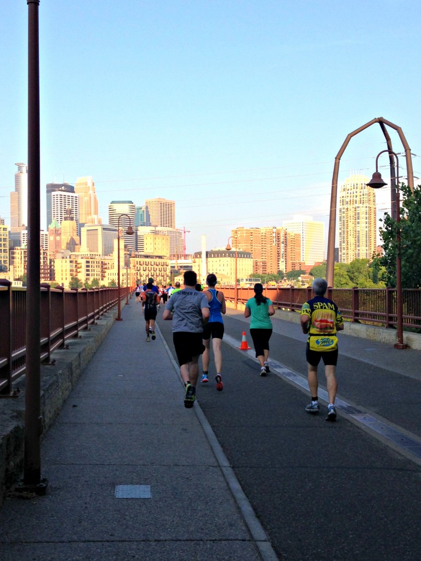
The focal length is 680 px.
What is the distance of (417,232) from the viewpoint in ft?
59.9

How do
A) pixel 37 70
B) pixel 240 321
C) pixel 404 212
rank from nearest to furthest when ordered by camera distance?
pixel 37 70 → pixel 404 212 → pixel 240 321

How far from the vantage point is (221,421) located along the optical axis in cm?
837

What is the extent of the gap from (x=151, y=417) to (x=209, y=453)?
1.97 metres

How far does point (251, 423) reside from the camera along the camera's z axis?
26.9 feet

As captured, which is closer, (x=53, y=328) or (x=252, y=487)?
(x=252, y=487)

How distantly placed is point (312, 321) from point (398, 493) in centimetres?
337

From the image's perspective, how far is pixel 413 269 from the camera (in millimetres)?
20484

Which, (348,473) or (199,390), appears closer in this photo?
(348,473)

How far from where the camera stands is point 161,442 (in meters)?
7.13

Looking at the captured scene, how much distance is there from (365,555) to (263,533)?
672mm

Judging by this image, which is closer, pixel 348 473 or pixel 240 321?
pixel 348 473

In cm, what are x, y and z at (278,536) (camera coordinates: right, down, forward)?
(45, 168, 449)

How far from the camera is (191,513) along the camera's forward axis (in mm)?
4895

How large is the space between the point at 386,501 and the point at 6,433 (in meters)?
2.93

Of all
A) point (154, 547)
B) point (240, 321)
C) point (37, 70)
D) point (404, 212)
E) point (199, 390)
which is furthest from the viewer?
point (240, 321)

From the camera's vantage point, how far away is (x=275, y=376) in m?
12.6

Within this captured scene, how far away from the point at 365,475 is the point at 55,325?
21.8 feet

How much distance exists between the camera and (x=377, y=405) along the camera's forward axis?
31.0 feet

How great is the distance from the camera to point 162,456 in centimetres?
654

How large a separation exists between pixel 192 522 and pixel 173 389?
6.22m

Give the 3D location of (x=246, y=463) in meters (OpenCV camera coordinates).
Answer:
(0.34, 1.71, 6.38)

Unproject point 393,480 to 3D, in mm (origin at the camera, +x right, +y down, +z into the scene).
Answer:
(1544, 1692, 5770)
